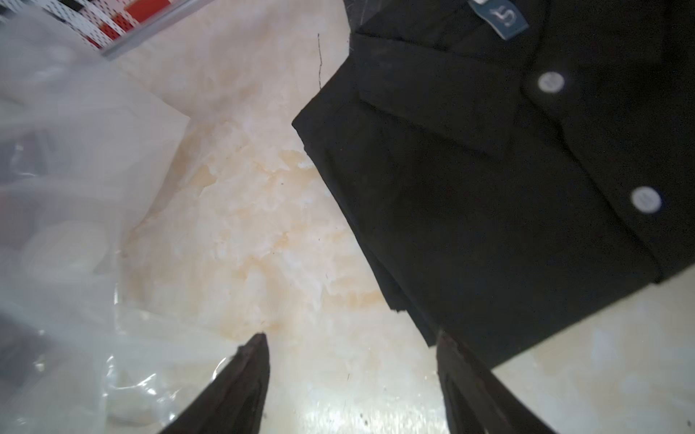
Q1. Point (276, 403) is how far from point (380, 176), in cm?
A1. 20.1 cm

Q2. Checking: how far is point (614, 134) from point (478, 182), in cm?
A2. 6.7 cm

Q3. Compute the depth of point (614, 134) in camera coordinates. In cm, please.
A3. 12.9 cm

Q4. Say the depth of point (380, 176). In cm, please.
A4. 18.1 cm

Q5. Estimate the real-world distance between point (596, 75) and point (237, 166). In cm, please.
A5. 28.0 cm

Q6. Which one is farther, camera-wise: point (325, 98) or point (237, 166)?
A6. point (237, 166)

Q7. does point (478, 182) exceed 7 cm in distance from the camera
Yes or no?
A7. yes

Q8. Farther one, point (276, 403) or point (596, 75)?
A8. point (276, 403)

